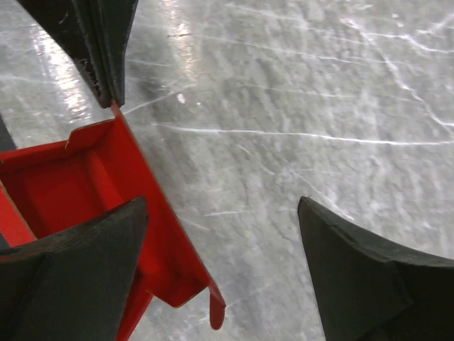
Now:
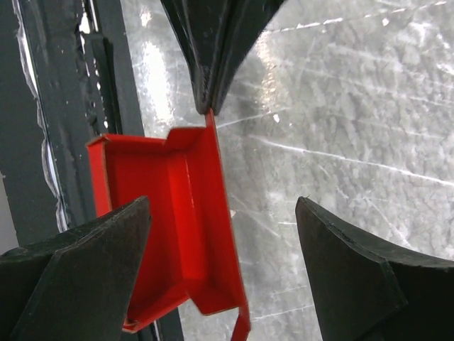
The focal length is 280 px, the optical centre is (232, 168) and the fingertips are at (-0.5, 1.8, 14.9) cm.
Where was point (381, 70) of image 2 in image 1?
[288, 30]
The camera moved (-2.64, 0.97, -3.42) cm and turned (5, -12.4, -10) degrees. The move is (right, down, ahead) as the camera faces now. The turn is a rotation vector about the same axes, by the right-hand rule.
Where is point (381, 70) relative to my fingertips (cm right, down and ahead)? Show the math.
Match in image 1: (288, 30)
Lens distortion: small
With the camera's turn undone = (288, 30) rotated by (-5, 12.4, 10) degrees = (374, 67)
Disparity in x = 374 - 381 = -7 px, too small to triangulate
Depth by eye ≈ 27.6 cm
Right of the camera ≈ 14.9 cm
Down from the camera ≈ -9.8 cm
Offset = (right, down, depth) - fingertips = (14.9, -9.8, 27.6) - (-0.5, 1.8, 14.9) = (15.4, -11.6, 12.7) cm
Between the fingers? no
